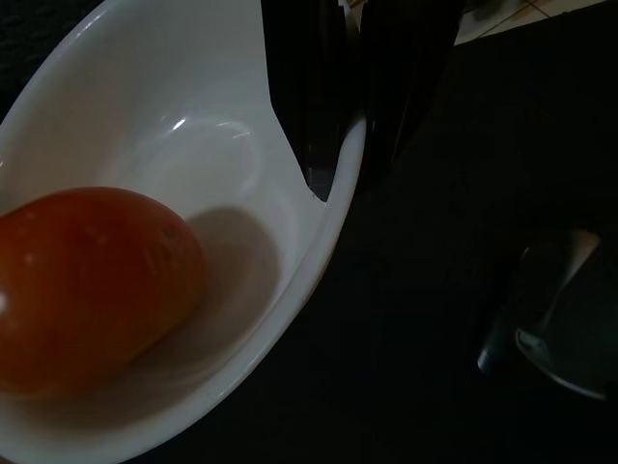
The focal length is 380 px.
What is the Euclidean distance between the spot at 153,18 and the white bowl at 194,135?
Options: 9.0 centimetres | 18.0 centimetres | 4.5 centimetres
4.5 centimetres

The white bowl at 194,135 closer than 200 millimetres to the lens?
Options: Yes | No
Yes

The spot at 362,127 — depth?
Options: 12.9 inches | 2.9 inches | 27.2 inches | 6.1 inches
2.9 inches

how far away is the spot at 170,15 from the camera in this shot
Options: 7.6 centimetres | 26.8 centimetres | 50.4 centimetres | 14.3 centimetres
14.3 centimetres

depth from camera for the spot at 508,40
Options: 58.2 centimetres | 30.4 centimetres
58.2 centimetres

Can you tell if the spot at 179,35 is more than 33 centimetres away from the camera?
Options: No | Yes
No

